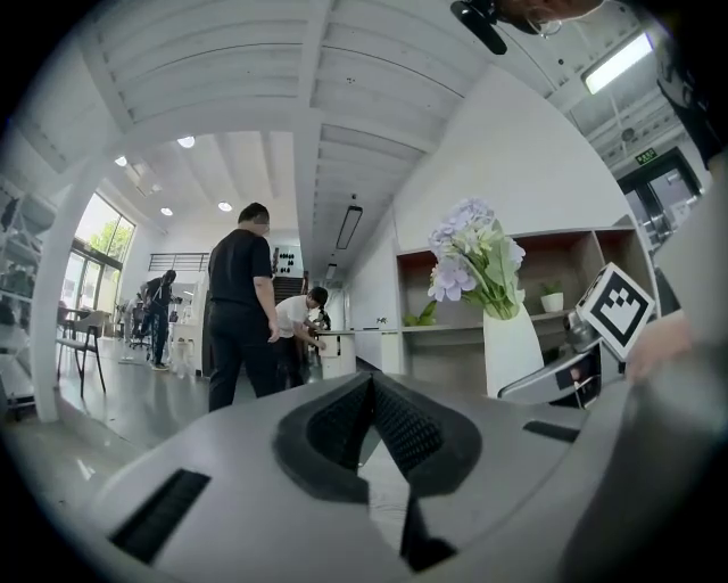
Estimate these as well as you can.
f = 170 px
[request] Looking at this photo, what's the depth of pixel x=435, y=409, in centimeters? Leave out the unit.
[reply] 6.3
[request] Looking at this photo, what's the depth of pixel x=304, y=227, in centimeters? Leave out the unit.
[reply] 243.6
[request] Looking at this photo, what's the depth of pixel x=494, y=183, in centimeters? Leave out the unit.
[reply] 73.7
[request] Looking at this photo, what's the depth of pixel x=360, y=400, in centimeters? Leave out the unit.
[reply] 9.1
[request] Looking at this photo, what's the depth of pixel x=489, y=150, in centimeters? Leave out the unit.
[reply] 71.7
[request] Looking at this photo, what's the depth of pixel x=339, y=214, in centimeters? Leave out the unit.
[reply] 233.7
